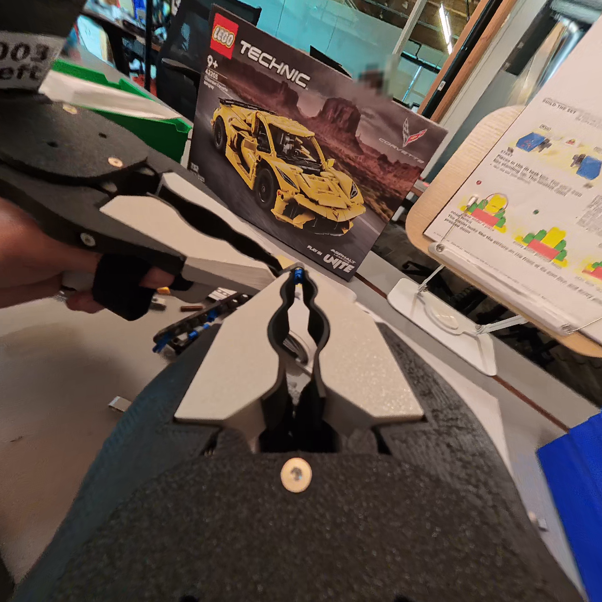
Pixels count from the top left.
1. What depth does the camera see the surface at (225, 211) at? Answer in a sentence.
I'd estimate 16 cm.
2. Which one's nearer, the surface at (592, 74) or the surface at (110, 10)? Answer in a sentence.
The surface at (592, 74) is nearer the lens.
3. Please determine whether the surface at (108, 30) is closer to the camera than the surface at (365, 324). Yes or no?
No.
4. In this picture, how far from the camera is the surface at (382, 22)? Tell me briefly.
About 322 cm.
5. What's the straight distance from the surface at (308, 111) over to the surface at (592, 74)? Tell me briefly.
About 38 cm apart.
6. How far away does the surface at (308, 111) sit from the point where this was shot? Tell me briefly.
Looks like 38 cm.
